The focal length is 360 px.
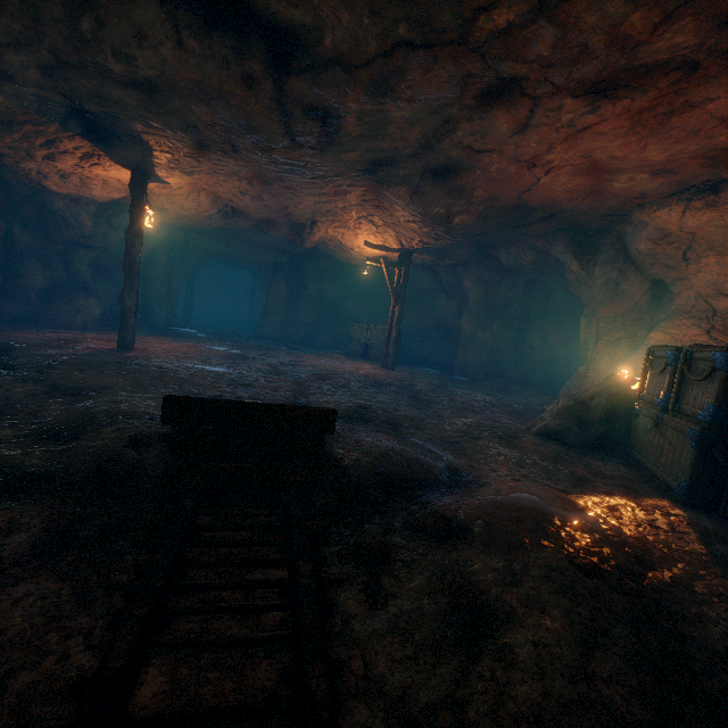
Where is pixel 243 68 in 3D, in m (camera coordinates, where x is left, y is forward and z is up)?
(1.65, 4.99, 4.05)

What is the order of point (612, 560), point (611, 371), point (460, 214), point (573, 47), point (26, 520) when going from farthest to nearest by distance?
point (611, 371)
point (460, 214)
point (573, 47)
point (612, 560)
point (26, 520)

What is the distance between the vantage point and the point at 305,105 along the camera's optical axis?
565 centimetres

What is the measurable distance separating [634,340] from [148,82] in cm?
1215

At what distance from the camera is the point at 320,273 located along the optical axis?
69.7 feet

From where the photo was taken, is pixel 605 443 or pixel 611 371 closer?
pixel 605 443

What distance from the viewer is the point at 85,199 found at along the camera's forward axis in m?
13.0

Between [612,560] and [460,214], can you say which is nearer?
[612,560]

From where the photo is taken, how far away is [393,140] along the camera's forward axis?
263 inches

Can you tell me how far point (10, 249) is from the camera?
13.2 meters

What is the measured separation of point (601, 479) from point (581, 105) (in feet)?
16.3

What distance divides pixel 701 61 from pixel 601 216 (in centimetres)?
569

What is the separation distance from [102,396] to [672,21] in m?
7.68

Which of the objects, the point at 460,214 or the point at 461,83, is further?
the point at 460,214

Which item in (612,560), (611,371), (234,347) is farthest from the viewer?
(234,347)

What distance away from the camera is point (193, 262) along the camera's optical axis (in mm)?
22469

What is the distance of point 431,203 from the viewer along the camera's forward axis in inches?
344

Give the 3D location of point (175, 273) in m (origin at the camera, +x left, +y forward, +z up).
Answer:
(10.50, 20.30, 5.04)

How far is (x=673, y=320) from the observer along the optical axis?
8.80 meters

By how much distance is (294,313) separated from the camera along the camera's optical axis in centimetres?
2170

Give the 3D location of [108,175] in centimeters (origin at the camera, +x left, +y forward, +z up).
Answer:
(749, 1067, 552)

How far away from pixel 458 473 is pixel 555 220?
887cm

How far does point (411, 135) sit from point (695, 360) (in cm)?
555
